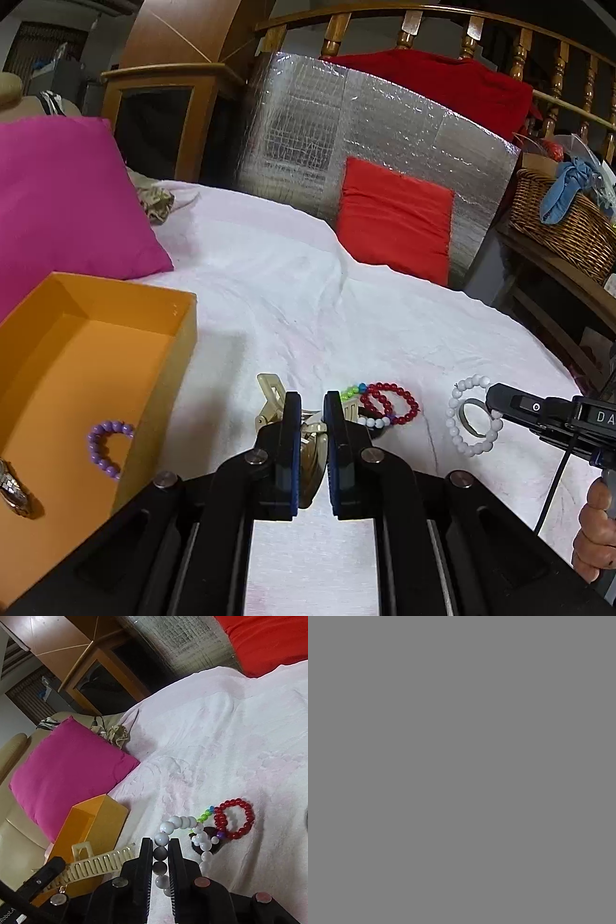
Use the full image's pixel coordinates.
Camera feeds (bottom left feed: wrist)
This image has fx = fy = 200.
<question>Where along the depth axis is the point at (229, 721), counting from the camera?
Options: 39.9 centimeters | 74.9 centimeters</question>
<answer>39.9 centimeters</answer>
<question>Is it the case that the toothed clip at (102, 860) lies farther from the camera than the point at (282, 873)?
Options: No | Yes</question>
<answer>Yes</answer>
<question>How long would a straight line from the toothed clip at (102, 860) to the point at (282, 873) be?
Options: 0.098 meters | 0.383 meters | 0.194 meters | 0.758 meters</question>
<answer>0.194 meters</answer>
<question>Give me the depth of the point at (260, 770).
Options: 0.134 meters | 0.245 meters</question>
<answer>0.245 meters</answer>
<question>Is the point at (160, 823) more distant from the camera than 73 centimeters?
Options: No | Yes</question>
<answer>No</answer>
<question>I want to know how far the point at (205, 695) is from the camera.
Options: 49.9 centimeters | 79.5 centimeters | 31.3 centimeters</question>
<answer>49.9 centimeters</answer>
